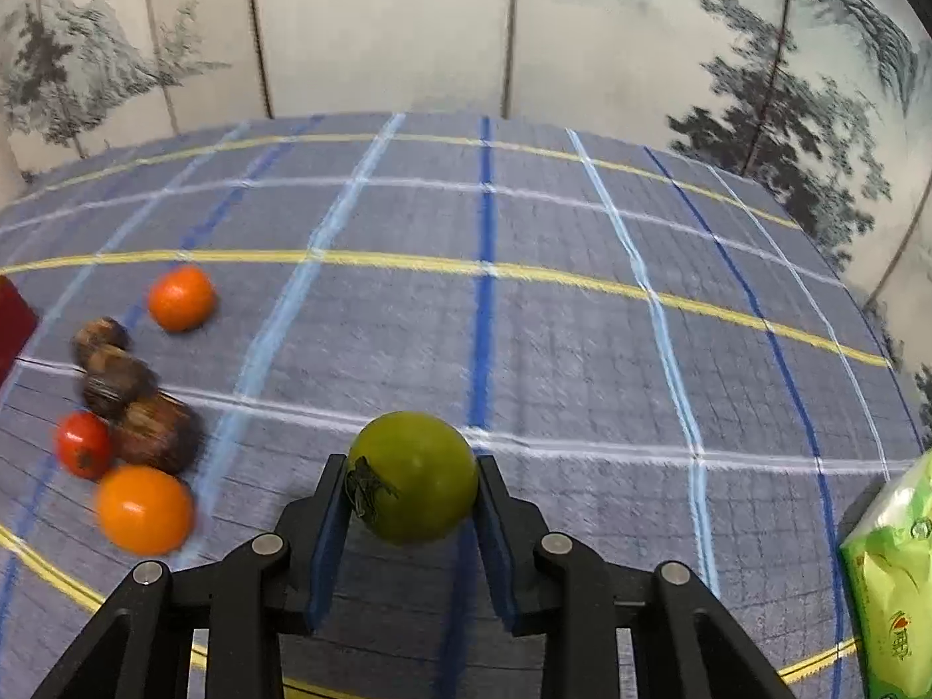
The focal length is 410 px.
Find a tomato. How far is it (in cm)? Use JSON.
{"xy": [411, 468], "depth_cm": 9.5}
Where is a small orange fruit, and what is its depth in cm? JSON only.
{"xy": [145, 513], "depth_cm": 11.5}
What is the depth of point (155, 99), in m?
0.85
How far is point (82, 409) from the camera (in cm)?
16.9
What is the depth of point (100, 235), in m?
0.29
